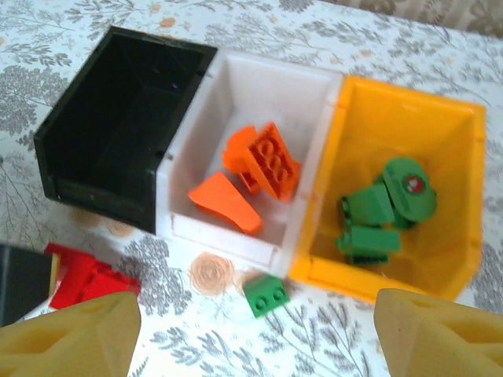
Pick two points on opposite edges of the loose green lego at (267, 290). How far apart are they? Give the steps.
Real size ≈ 3.3 cm
Opposite edges: (247, 301), (283, 283)
Size in pixels = √((283 - 247)² + (301 - 283)²) = 40 px
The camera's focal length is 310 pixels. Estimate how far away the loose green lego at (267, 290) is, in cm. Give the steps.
Depth = focal length × real size / size in pixels = 310 × 3.3 / 40 = 25.6 cm
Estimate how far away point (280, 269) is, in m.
0.25
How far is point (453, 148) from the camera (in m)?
0.27
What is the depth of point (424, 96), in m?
0.26
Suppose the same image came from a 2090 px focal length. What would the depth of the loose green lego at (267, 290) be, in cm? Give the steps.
Depth = focal length × real size / size in pixels = 2090 × 3.3 / 40 = 172.4 cm
